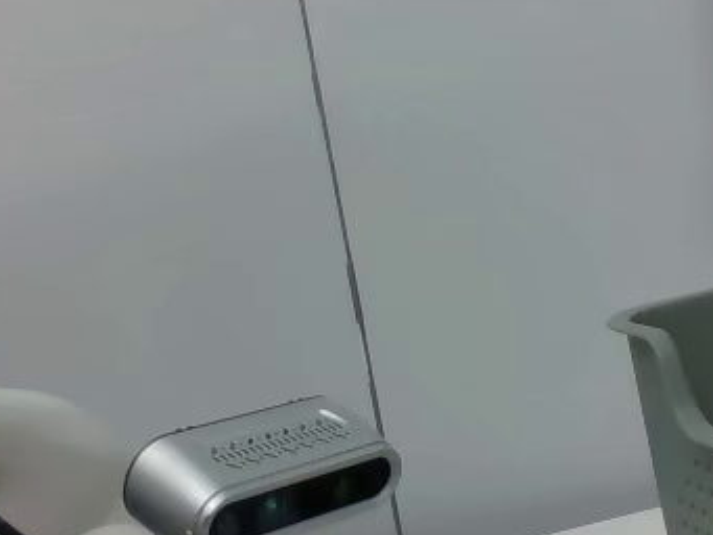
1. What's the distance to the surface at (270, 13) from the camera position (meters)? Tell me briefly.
Approximately 0.890 meters.
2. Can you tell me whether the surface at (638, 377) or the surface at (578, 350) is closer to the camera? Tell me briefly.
The surface at (638, 377).
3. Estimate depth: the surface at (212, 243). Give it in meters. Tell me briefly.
Somewhere near 0.900 meters.
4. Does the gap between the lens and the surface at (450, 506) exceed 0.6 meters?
Yes
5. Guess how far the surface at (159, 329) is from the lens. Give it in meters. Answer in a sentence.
It's roughly 0.900 meters from the lens.
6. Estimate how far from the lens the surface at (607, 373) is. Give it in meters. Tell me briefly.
Roughly 0.941 meters from the viewpoint.
